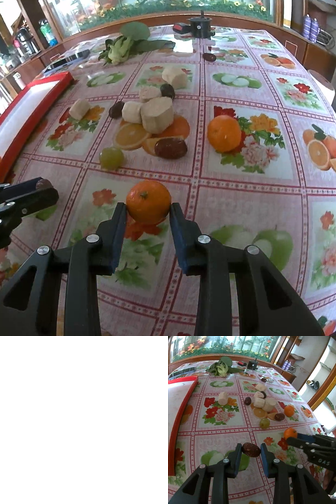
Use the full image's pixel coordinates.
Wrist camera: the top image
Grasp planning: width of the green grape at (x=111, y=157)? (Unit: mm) about 26 mm
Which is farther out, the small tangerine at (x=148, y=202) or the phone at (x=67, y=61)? the phone
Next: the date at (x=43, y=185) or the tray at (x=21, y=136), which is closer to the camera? the date
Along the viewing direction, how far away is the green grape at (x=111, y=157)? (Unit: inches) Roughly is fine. about 6 in
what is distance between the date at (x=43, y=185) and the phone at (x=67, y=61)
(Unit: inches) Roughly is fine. about 19 in
